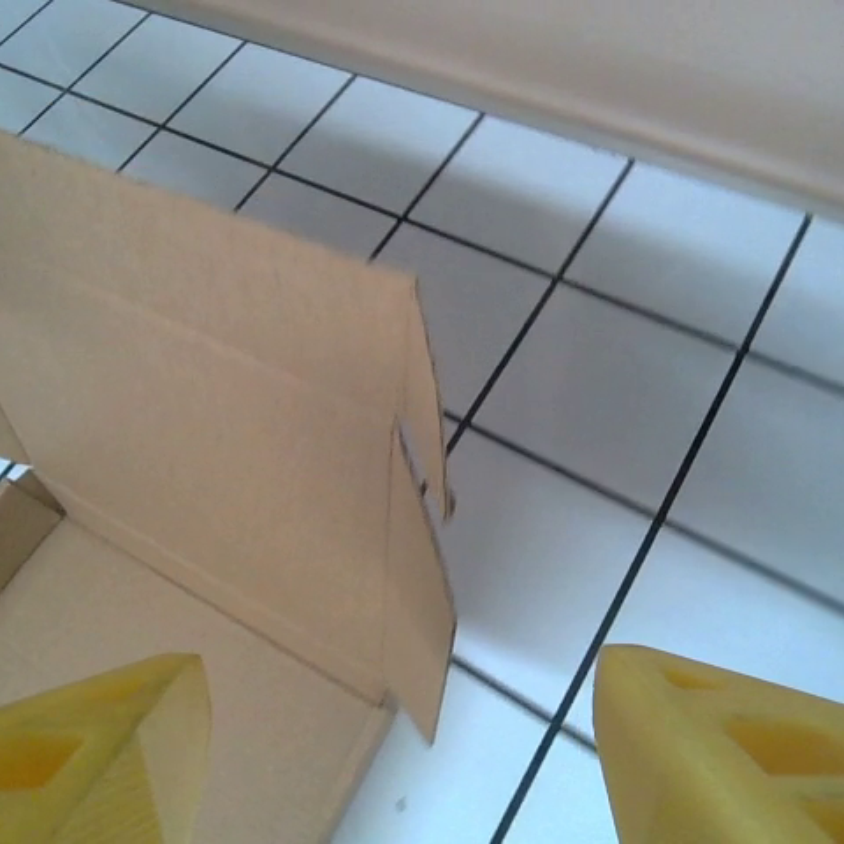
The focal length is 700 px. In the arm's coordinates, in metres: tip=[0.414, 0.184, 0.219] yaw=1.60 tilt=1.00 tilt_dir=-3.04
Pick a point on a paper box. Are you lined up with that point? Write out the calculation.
Paper box: pixel (213, 385)
Spot straight below the gripper: (463, 784)
Offset right in the image ≈ -0.055 m
Offset up in the image ≈ 0.090 m
Image right, in the arm's axes = (cos(yaw), sin(yaw)) = (cos(1.60), sin(1.60)) = (-0.029, 1.000)
Image up, in the arm's axes = (-sin(yaw), cos(yaw)) = (-1.000, -0.029)
Move = offset right × image right + offset up × image up = -0.055 × (-0.029, 1.000) + 0.090 × (-1.000, -0.029) = (-0.088, -0.058) m
Target = tip + move = (0.414, 0.184) + (-0.088, -0.058) = (0.326, 0.126) m
Distance to move = √((-0.088)² + (-0.058)²) = 0.105 m
Lined up (within 0.02 m)? 0.105 ≥ 0.02, so no
